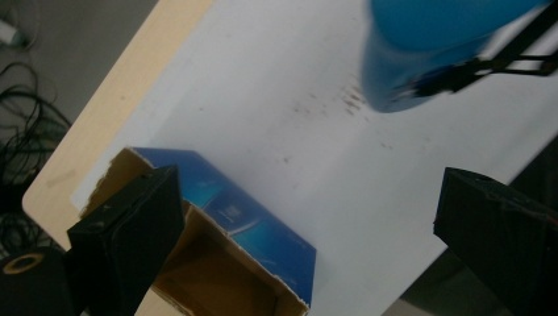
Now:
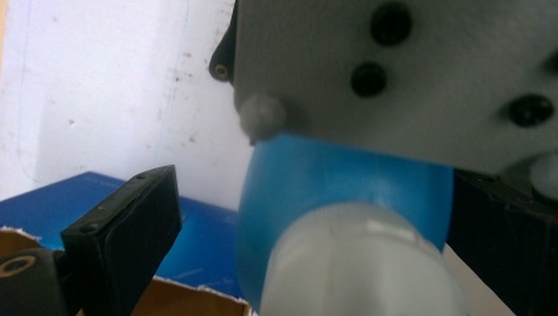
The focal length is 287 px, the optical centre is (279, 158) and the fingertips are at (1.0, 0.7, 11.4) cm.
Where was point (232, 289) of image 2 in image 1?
[296, 289]
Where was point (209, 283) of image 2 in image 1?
[281, 277]
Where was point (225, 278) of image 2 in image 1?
[291, 279]
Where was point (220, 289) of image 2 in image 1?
[288, 284]
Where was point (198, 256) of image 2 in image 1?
[271, 252]
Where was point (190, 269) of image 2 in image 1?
[267, 259]
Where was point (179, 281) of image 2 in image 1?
[262, 264]
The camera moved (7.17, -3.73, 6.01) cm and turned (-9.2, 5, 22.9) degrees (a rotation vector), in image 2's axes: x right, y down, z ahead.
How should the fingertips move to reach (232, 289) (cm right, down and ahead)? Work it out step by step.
In image 1: (296, 289)
Lens distortion: small
Corrected for the turn = (296, 289) rotated by (9.2, -5, -22.9) degrees = (309, 226)
Shift in x = 309 - 232 = 77 px
Pixels from centre = 309 - 279 = 30 px
Depth = (focal length * move right - pixels from centre * move ahead) / shift = (287 * 7.17 - 30 * 6.01) / 77 = (2057.79 - 180.3) / 77 = 1877.49 / 77 = 24.4 cm
Right of the camera = (x - centre x) * depth / focal length = (232 - 279) * 24.4 / 287 = -4.0 cm
Down from the camera = (y - centre y) * depth / focal length = (289 - 158) * 24.4 / 287 = 11.1 cm
Offset = (right, down, depth) - fingertips = (-4.0, 11.1, 24.4) - (1.0, 0.7, 11.4) = (-5.0, 10.4, 13.0) cm
Between the fingers? no
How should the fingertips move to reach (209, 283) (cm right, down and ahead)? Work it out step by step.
In image 1: (281, 277)
Lens distortion: small
Corrected for the turn = (281, 277) rotated by (9.2, -5, -22.9) degrees = (292, 222)
Shift in x = 292 - 209 = 83 px
Pixels from centre = 292 - 279 = 13 px
Depth = (focal length * move right - pixels from centre * move ahead) / shift = (287 * 7.17 - 13 * 6.01) / 83 = (2057.79 - 78.13) / 83 = 1979.66 / 83 = 23.9 cm
Right of the camera = (x - centre x) * depth / focal length = (209 - 279) * 23.9 / 287 = -5.8 cm
Down from the camera = (y - centre y) * depth / focal length = (283 - 158) * 23.9 / 287 = 10.4 cm
Offset = (right, down, depth) - fingertips = (-5.8, 10.4, 23.9) - (1.0, 0.7, 11.4) = (-6.8, 9.7, 12.5) cm
Between the fingers? no
